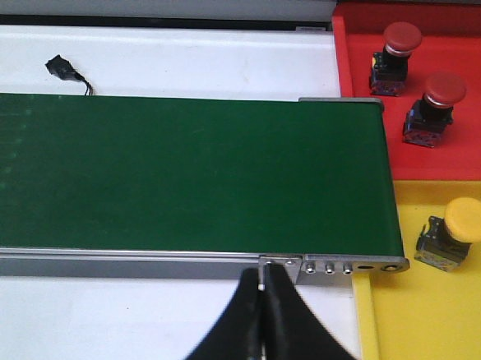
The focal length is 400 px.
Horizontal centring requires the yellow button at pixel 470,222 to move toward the left.
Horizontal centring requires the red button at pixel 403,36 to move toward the left.
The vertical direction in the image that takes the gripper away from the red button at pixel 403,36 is down.
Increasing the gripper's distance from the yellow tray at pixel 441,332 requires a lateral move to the left.
